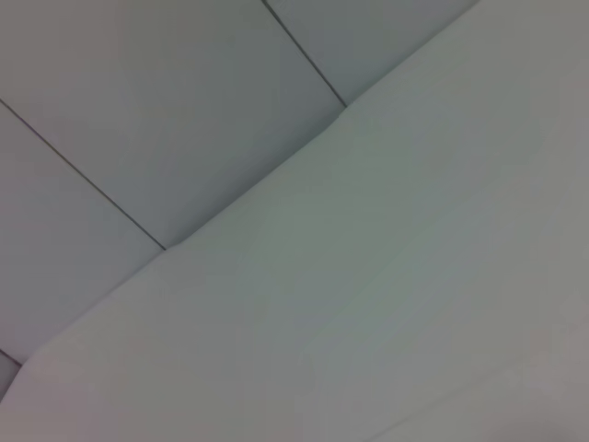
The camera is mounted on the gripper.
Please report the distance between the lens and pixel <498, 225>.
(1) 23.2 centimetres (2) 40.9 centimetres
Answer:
(2) 40.9 centimetres
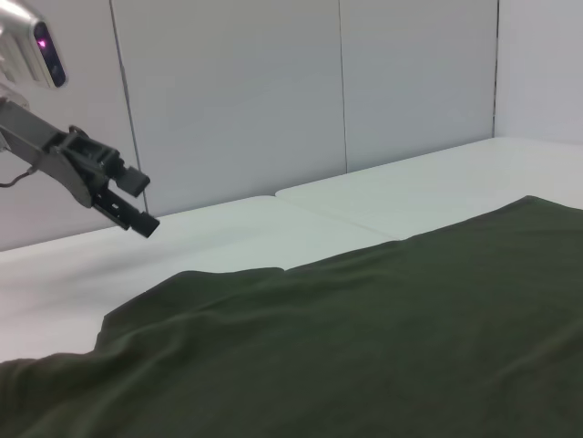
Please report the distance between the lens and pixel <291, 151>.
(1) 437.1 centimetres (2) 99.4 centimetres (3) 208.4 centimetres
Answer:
(2) 99.4 centimetres
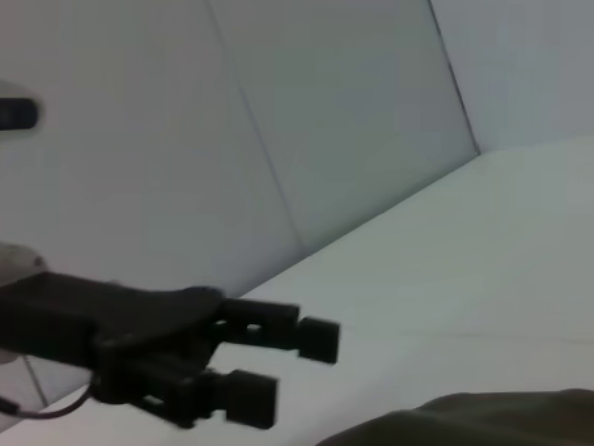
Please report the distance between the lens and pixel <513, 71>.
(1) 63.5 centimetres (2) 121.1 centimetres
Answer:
(2) 121.1 centimetres
